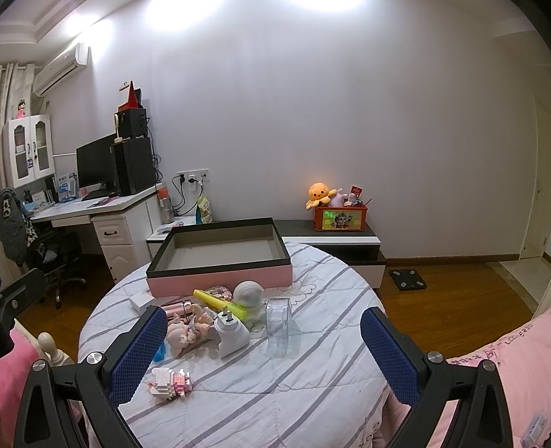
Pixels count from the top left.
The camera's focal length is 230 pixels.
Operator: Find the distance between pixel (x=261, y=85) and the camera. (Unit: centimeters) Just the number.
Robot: 135.9
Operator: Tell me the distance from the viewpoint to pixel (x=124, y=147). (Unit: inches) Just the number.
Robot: 47.1
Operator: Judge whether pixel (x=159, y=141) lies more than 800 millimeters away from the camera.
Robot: yes
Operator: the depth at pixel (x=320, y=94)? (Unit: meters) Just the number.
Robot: 1.365
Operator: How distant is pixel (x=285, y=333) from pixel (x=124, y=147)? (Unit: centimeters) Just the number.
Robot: 146.1
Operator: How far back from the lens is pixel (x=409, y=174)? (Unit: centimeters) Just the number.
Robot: 150.6
